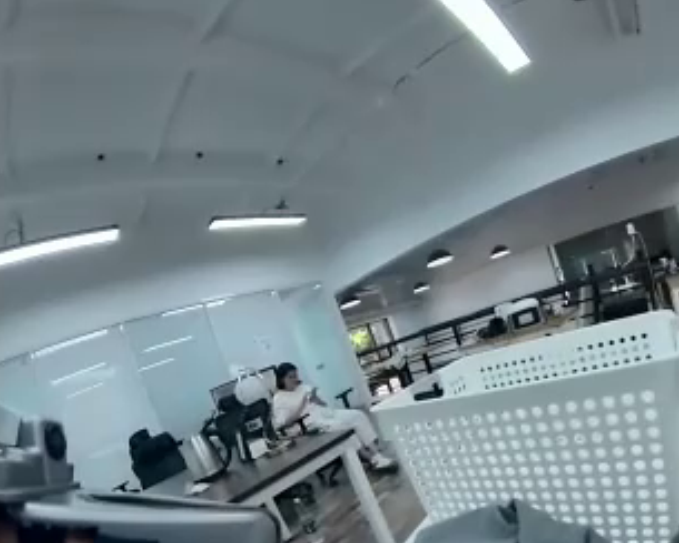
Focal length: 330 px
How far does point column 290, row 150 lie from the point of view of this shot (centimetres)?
470
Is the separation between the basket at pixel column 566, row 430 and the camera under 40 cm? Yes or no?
Yes
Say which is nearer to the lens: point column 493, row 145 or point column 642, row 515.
point column 642, row 515
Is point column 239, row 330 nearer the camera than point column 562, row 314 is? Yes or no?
No
